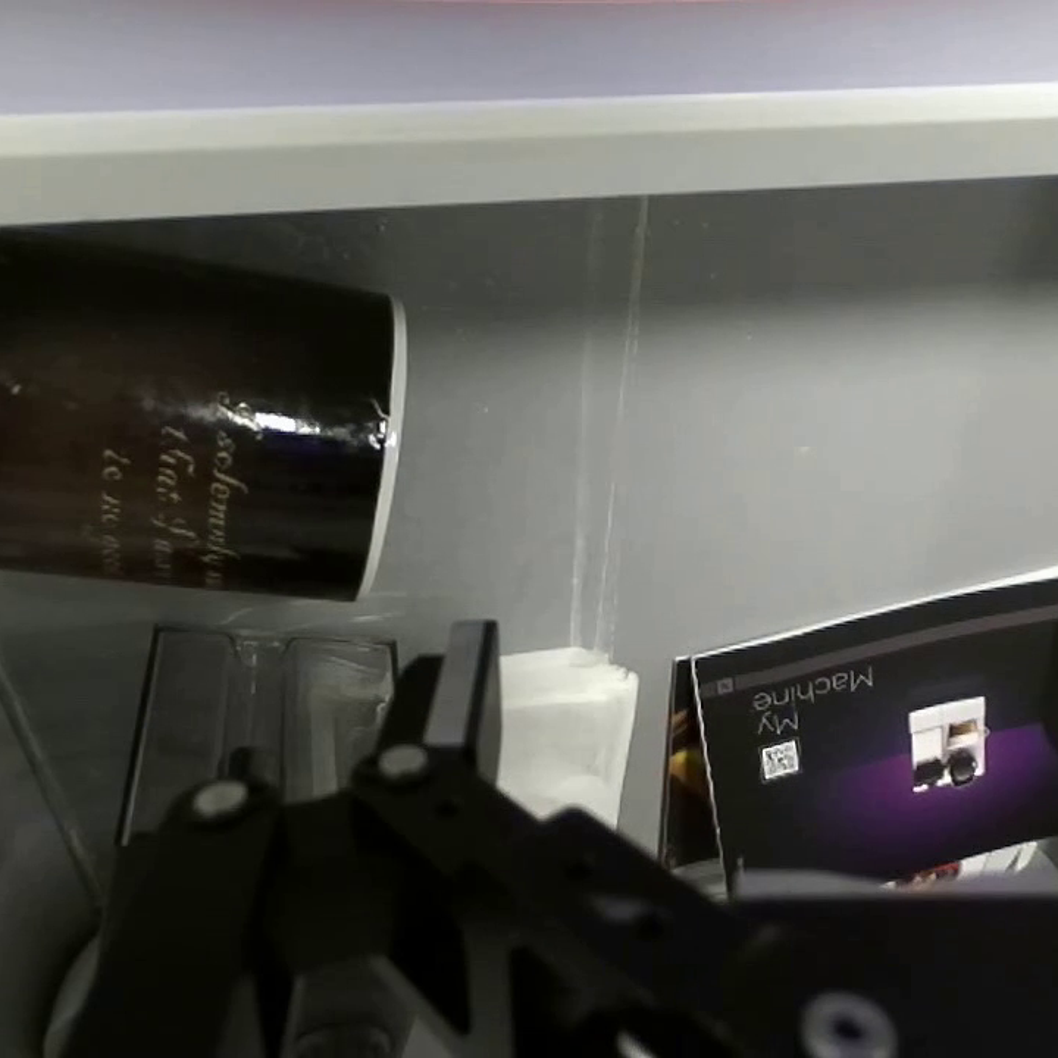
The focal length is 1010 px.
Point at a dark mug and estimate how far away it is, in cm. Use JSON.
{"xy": [166, 394], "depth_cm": 23.2}
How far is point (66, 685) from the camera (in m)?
0.37
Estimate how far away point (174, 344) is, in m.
0.23
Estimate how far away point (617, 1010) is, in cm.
7.9
